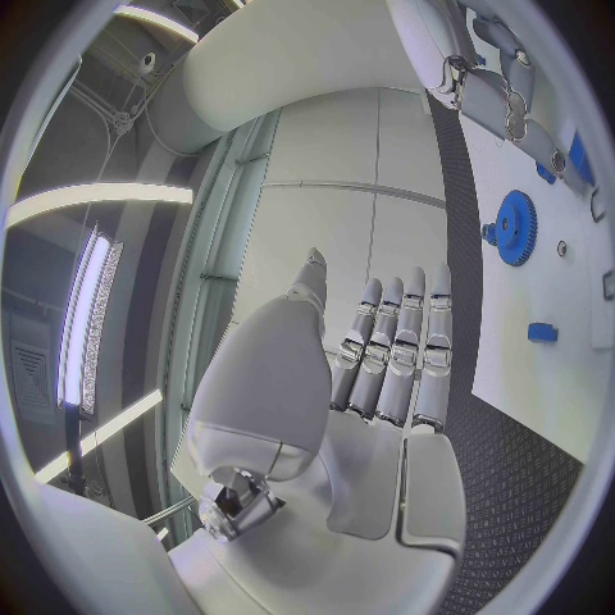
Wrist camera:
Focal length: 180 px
### does the spot at pixel (349, 256) exceed 40 cm in distance from the camera
Reply YES or NO.
YES

### Estimate the distance between the camera and the spot at pixel (431, 199). In cm, please. Roughly is fine. Tell me briefly.
90 cm from the camera.

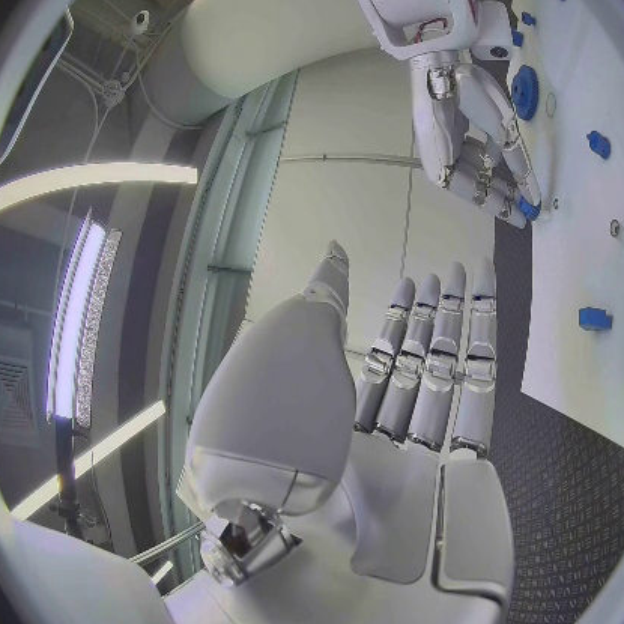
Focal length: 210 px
### does the spot at pixel (161, 310) exceed 300 cm in distance from the camera
Reply YES or NO.
NO

### Estimate the distance between the camera and the spot at pixel (453, 242). In cm, please. Roughly is fine. Tell me briefly.
86 cm from the camera.

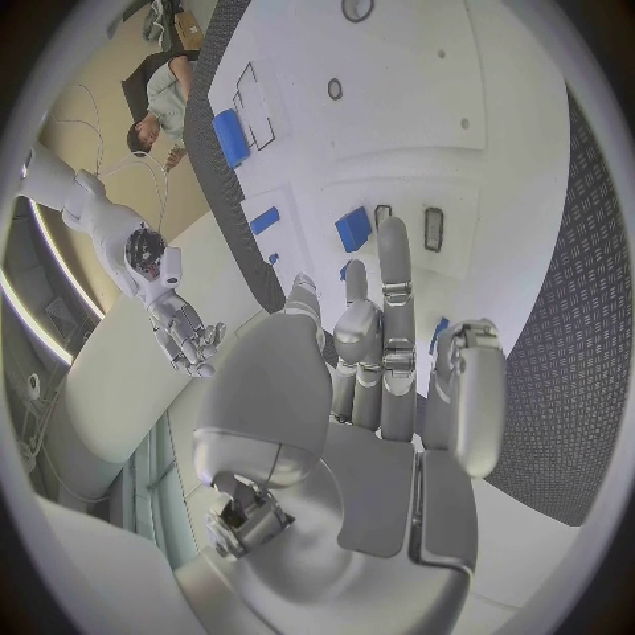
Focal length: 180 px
### does the spot at pixel (185, 258) exceed 300 cm in distance from the camera
Reply YES or NO.
NO

### Estimate the distance between the camera and the spot at pixel (257, 162). In cm, please. Roughly is fine. Tell me briefly.
19 cm from the camera.

